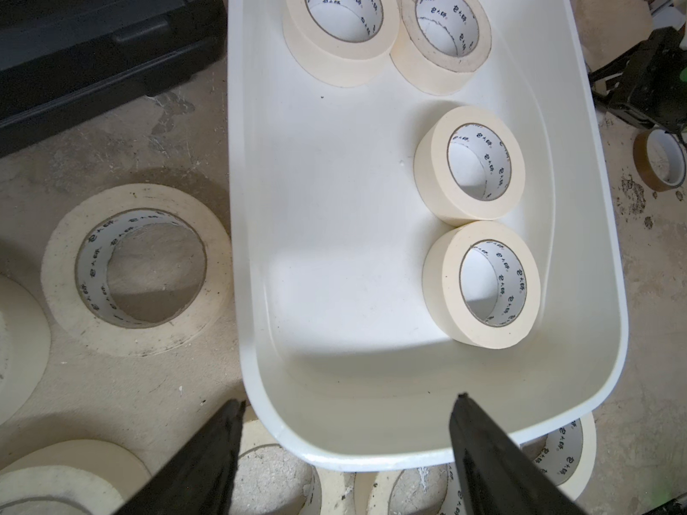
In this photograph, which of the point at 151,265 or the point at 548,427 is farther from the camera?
the point at 151,265

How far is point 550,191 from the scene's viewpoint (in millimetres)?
304

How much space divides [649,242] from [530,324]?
29.9 centimetres

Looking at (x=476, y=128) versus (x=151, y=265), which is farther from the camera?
(x=476, y=128)

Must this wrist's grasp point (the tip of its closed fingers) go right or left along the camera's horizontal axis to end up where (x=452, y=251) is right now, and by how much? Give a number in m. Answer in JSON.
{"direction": "right", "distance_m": 0.100}

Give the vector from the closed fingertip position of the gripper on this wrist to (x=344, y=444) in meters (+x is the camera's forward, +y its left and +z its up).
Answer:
(0.087, 0.002, -0.061)

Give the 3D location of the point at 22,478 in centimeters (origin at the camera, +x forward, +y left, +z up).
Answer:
(18.0, 19.1, -12.3)

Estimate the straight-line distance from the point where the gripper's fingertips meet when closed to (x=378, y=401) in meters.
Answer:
0.171

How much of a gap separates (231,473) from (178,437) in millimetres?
185

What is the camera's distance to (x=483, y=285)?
317 mm

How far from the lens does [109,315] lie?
0.209 m

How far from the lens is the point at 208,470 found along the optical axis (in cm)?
7.6

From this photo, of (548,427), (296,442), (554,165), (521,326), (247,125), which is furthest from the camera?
(554,165)

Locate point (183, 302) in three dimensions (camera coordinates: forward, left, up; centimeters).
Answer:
(24.5, 13.2, -3.5)

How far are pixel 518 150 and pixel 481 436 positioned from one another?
0.318 m

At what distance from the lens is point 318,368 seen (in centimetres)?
25.8

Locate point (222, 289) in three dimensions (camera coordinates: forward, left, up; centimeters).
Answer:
(22.0, 9.0, -2.2)

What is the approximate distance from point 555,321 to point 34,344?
0.441 m

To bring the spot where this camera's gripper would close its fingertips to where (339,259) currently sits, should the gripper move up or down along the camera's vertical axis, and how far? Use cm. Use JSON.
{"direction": "up", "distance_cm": 4.8}

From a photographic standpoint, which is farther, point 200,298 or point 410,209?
point 410,209

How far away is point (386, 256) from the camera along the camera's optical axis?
11.46 inches

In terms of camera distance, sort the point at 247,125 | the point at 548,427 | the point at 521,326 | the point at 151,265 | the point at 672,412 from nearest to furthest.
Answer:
the point at 247,125 < the point at 548,427 < the point at 151,265 < the point at 521,326 < the point at 672,412

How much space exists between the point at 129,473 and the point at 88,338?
0.093 m

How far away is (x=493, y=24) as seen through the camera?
35.2 cm

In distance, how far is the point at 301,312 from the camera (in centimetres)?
26.3

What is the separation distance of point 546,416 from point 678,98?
0.317m

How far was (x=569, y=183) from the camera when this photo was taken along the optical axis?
0.941 feet
